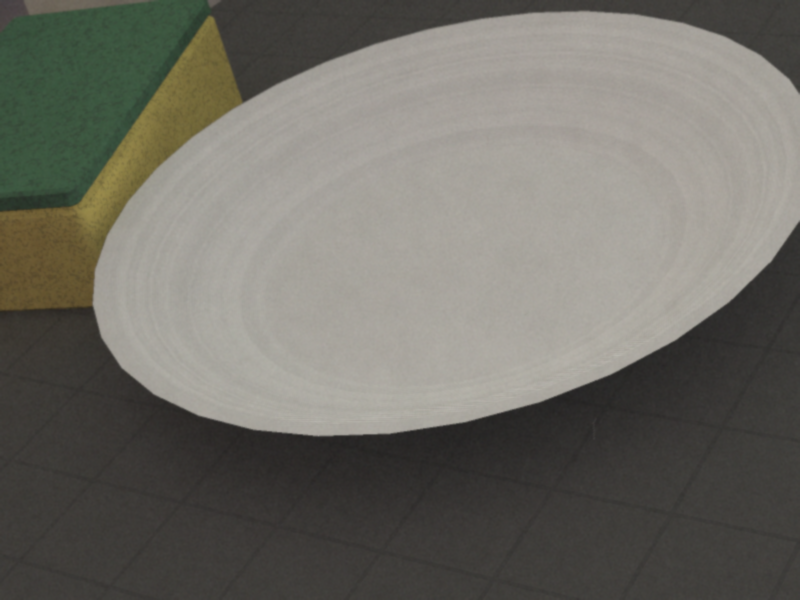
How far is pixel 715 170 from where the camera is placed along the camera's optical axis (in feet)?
1.41

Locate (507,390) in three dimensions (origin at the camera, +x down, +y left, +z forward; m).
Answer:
(0.020, -0.023, 0.372)

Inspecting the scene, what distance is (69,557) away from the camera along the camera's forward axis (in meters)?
0.39

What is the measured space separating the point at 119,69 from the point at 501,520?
8.01 inches

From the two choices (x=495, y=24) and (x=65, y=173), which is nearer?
(x=65, y=173)

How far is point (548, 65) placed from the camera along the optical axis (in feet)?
1.59

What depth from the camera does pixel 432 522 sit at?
36.5 centimetres

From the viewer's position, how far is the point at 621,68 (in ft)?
1.55

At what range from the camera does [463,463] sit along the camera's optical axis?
1.242ft

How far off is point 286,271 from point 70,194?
60mm

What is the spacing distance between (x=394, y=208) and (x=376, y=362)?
0.223ft

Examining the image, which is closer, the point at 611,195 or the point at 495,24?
the point at 611,195

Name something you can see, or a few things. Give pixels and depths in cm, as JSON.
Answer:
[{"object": "plate", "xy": [453, 224], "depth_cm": 45.1}]

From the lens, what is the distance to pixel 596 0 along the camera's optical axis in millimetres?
545

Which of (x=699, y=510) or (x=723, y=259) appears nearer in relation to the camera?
(x=699, y=510)

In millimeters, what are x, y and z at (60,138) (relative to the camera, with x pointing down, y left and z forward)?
(-44, 93, 467)

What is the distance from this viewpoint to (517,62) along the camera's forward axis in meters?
0.49

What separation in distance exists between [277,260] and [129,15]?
114 mm
